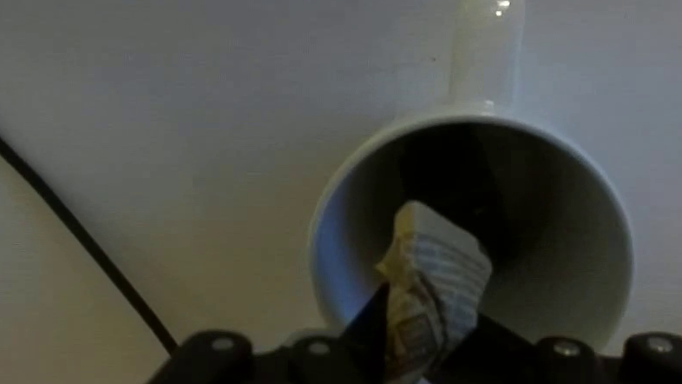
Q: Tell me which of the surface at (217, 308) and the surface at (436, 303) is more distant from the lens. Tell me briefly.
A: Farther: the surface at (217, 308)
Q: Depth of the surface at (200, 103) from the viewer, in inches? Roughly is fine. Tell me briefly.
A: It's 11 inches away.
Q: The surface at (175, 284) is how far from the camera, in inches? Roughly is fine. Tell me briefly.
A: Close to 12 inches.
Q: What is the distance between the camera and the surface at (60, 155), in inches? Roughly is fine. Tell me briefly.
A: Somewhere near 12 inches.
